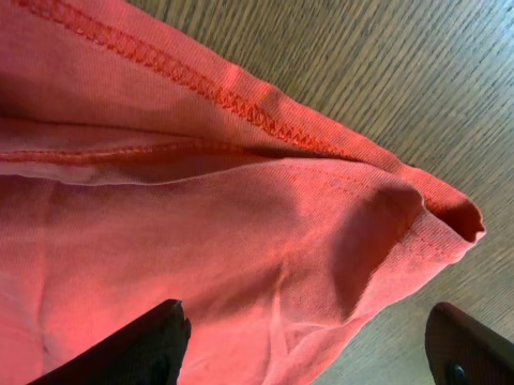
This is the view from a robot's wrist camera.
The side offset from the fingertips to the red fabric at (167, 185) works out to 2.0 inches left.
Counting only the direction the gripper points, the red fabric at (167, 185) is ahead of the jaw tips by 1.8 inches.
